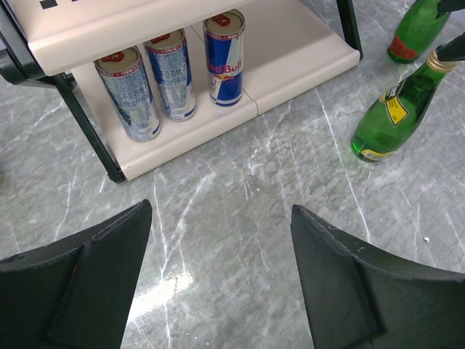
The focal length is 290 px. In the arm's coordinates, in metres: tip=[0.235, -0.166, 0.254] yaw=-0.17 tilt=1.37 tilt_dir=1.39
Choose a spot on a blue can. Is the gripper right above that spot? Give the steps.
Blue can: pixel (223, 29)
Where the gripper would land: (219, 279)
Gap right in the picture ≈ -0.004 m
Gap up in the picture ≈ 0.262 m
Picture right, in the arm's axes = (cos(yaw), sin(yaw)) = (cos(-0.17), sin(-0.17)) = (0.986, -0.169)
Picture up, in the arm's axes = (-sin(yaw), cos(yaw)) = (0.169, 0.986)
Move = gap right × picture right + gap up × picture up = -0.004 × (0.986, -0.169) + 0.262 × (0.169, 0.986) = (0.040, 0.259) m
Goal = tip + move = (0.235, -0.166) + (0.040, 0.259) = (0.275, 0.093) m
Distance to move = √(0.040² + 0.259²) = 0.262 m
Lined up (within 0.02 m)? 0.262 ≥ 0.02, so no
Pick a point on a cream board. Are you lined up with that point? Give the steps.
Cream board: pixel (283, 67)
Where the gripper would land: (219, 279)
Gap right in the picture ≈ 0.101 m
Gap up in the picture ≈ 0.348 m
Picture right, in the arm's axes = (cos(yaw), sin(yaw)) = (cos(-0.17), sin(-0.17)) = (0.986, -0.169)
Picture up, in the arm's axes = (-sin(yaw), cos(yaw)) = (0.169, 0.986)
Move = gap right × picture right + gap up × picture up = 0.101 × (0.986, -0.169) + 0.348 × (0.169, 0.986) = (0.158, 0.326) m
Goal = tip + move = (0.235, -0.166) + (0.158, 0.326) = (0.393, 0.160) m
Distance to move = √(0.158² + 0.326²) = 0.362 m
Lined up (within 0.02 m)? 0.362 ≥ 0.02, so no
